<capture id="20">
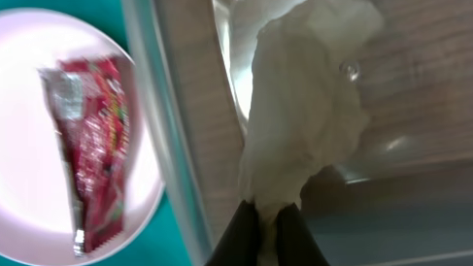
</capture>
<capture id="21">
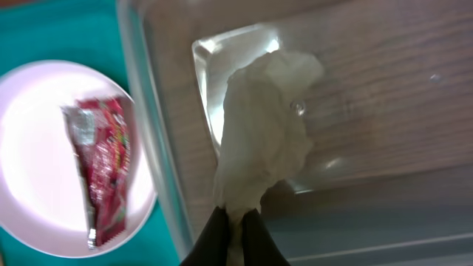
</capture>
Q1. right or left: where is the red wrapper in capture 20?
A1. left

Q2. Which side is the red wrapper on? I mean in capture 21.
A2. left

